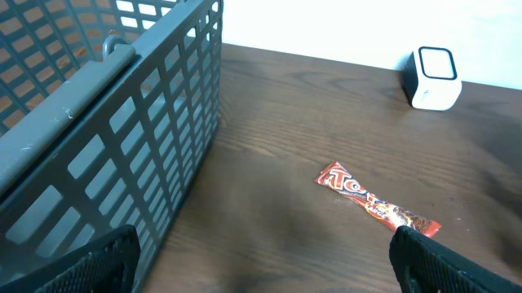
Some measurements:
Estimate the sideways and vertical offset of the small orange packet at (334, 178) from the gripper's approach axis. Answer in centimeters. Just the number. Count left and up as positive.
[-11.4, -15.8]

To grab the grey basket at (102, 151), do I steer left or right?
left

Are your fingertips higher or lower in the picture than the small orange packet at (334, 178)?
lower

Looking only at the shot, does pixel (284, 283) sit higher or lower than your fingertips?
lower

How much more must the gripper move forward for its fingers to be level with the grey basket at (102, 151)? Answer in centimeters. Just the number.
6.7

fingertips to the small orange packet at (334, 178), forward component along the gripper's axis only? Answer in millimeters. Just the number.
284

